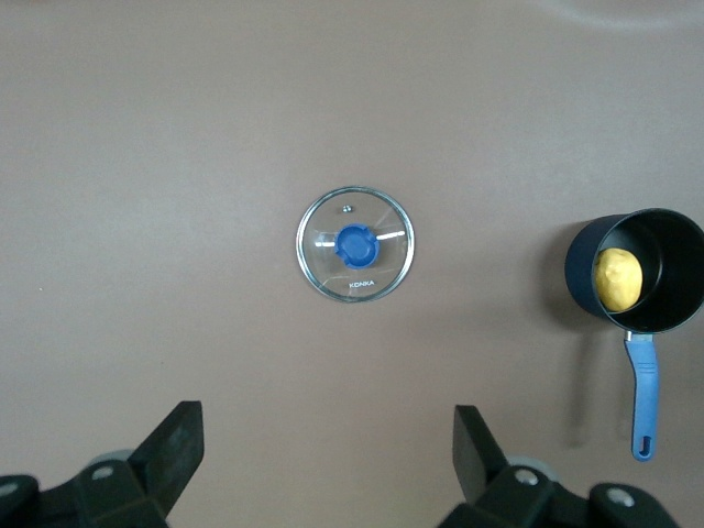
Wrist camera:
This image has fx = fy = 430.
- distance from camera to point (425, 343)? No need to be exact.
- 65 centimetres
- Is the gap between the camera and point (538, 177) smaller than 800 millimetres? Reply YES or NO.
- YES
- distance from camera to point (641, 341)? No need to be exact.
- 58 centimetres
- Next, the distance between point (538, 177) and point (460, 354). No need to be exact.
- 29 centimetres
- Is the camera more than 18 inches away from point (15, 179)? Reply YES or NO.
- YES
